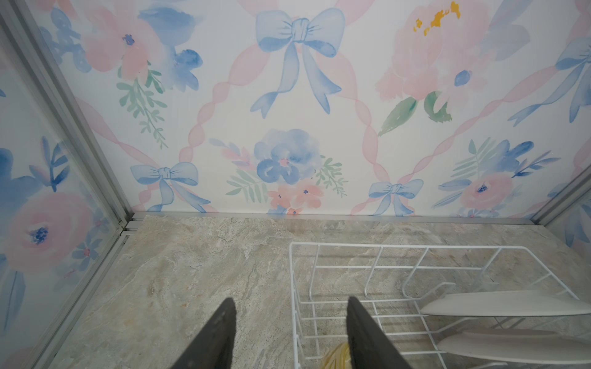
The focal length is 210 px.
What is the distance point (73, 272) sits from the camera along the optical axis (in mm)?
405

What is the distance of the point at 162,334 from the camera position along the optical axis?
0.329 m

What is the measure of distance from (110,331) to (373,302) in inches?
17.49

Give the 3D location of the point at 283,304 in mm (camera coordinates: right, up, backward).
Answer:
(-14, -197, -380)

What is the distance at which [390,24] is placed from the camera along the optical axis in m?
0.340

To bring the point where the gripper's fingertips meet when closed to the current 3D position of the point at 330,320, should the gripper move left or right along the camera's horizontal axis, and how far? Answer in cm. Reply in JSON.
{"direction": "right", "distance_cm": 7.1}

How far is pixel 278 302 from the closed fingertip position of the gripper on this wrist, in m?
0.322

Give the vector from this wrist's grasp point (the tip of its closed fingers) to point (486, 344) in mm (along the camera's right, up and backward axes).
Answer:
(250, -133, -169)

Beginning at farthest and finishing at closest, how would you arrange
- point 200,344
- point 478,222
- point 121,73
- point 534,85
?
1. point 478,222
2. point 534,85
3. point 121,73
4. point 200,344

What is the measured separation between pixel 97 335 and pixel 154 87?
388 mm

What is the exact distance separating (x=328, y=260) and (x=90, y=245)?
1.684 feet

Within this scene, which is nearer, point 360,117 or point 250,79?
point 250,79

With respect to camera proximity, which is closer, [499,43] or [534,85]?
[499,43]

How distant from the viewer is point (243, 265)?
42.7 centimetres

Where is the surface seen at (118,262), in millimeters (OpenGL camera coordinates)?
(-340, -134, -407)

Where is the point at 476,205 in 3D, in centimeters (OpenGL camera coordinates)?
(54.6, -4.4, -60.8)

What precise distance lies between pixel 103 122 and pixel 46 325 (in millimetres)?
345

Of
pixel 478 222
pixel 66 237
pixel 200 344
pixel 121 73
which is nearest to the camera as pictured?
pixel 200 344

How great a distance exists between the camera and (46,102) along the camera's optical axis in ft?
1.093

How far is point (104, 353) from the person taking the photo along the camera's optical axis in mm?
305

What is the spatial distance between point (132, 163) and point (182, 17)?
294mm

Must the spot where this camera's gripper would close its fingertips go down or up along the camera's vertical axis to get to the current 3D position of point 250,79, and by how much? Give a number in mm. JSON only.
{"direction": "up", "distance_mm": 235}

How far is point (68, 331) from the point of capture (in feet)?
1.103

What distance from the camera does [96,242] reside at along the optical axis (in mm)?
457

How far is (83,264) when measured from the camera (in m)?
0.426

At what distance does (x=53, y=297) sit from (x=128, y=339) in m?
0.179
